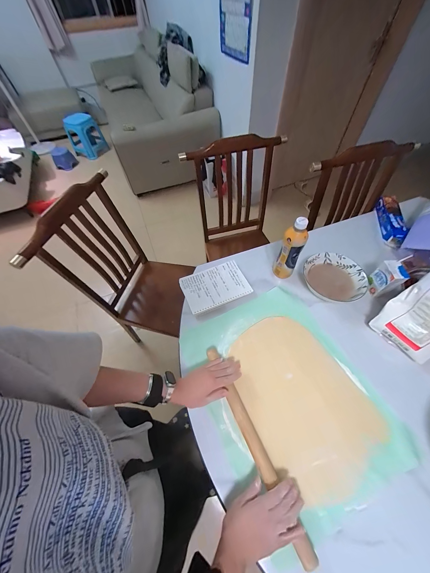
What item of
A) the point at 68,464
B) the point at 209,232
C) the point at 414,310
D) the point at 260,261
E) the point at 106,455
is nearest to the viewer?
the point at 68,464

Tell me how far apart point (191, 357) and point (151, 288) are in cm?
65.4

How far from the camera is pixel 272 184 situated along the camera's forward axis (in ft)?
7.16

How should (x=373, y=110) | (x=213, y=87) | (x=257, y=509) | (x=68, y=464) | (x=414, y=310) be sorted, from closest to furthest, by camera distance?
(x=68, y=464) → (x=257, y=509) → (x=414, y=310) → (x=373, y=110) → (x=213, y=87)

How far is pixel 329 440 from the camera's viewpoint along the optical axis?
0.45 meters

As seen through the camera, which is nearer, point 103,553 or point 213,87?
point 103,553

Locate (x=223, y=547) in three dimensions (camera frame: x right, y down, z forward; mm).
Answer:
(13, 418, 334)

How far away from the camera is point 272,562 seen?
1.193 feet

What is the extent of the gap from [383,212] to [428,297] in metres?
0.45

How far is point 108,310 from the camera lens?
3.007 ft

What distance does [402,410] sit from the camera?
1.612ft

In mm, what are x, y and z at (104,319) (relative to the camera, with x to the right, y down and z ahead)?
(-734, 217, 1381)

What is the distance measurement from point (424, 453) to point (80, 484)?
0.64 metres

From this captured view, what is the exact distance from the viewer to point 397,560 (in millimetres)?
361

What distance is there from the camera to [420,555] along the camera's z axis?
35.9 cm

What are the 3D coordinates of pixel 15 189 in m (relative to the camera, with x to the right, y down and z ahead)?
(-1.770, -0.861, 1.844)

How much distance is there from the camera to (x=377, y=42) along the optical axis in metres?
1.36

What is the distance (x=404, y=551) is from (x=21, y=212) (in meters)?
3.02

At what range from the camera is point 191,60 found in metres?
1.64

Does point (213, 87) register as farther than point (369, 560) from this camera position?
Yes

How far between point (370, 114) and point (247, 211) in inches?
58.88

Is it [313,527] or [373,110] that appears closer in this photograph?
[313,527]

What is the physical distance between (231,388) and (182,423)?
71.9 cm
